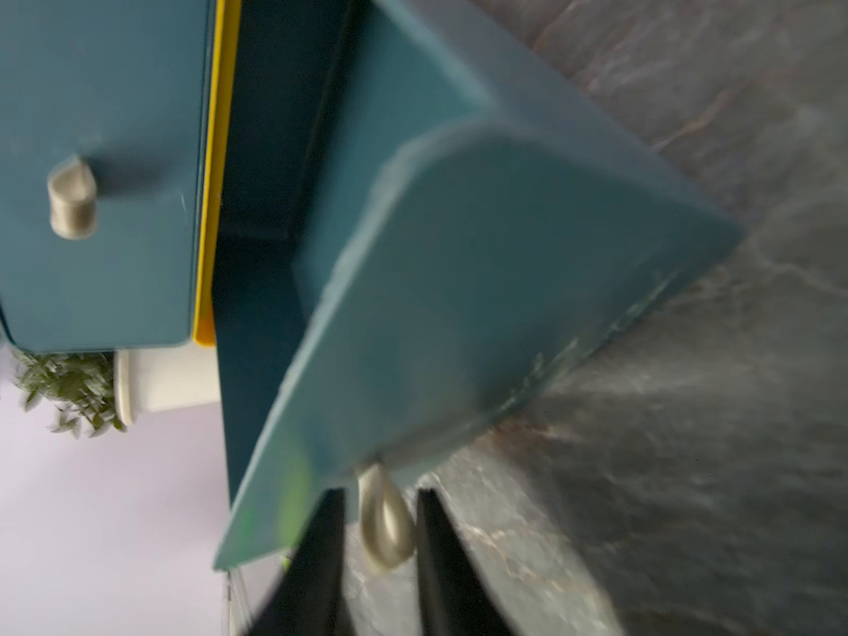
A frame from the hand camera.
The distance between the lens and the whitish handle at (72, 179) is 11cm.
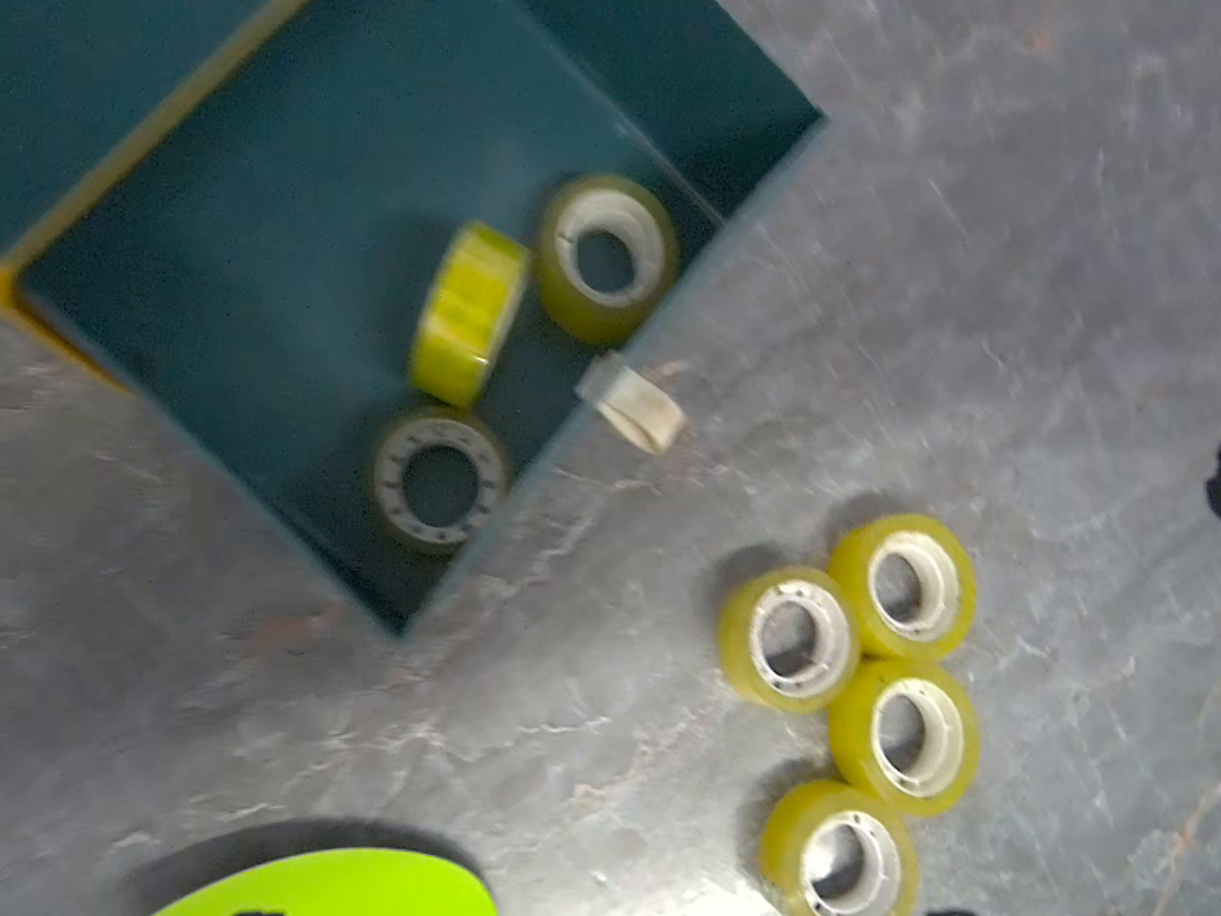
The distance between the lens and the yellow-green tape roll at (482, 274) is 19cm.
